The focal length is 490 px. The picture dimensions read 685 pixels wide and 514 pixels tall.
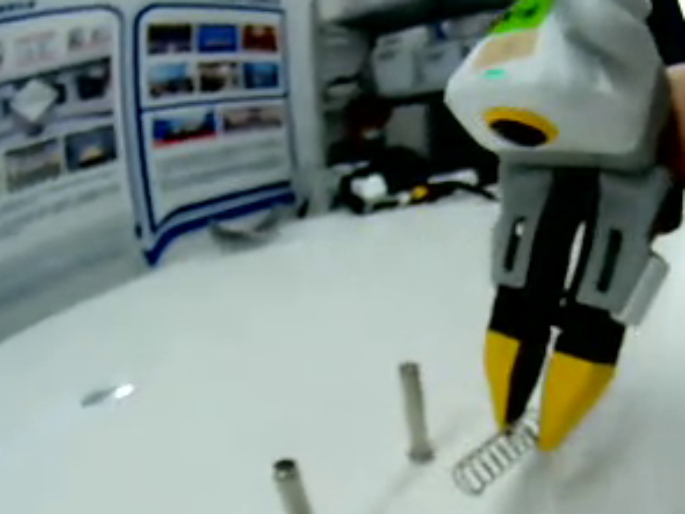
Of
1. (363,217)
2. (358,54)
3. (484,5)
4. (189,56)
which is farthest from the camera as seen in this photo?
(358,54)

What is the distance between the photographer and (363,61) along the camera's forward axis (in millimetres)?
3197

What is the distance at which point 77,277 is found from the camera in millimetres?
965

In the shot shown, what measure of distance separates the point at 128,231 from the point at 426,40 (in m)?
2.34

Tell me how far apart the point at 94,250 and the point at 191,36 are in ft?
5.49

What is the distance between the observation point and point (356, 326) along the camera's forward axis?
491mm

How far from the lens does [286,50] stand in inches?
106.75

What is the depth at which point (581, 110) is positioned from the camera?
0.487 feet

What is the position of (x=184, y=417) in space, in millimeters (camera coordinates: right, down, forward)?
(-131, 117, 365)

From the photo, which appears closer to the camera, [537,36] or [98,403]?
[537,36]

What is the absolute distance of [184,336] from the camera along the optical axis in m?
0.57

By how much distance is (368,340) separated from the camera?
1.474 feet

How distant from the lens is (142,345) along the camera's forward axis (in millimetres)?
571

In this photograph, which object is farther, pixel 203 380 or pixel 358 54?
pixel 358 54

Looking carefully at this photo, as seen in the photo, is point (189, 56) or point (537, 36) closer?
point (537, 36)

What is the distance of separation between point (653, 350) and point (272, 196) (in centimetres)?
251.9

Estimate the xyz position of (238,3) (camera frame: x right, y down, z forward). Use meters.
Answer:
(-0.658, -1.382, 2.426)

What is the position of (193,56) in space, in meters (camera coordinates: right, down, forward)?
(-0.803, -1.013, 2.290)

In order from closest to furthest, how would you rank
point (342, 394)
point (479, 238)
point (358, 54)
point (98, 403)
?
point (342, 394) < point (98, 403) < point (479, 238) < point (358, 54)

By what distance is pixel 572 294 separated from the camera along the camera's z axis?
18.3 centimetres

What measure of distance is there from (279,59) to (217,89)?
465 mm

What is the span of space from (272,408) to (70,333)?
0.54 m

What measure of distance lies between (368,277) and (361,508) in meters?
0.45
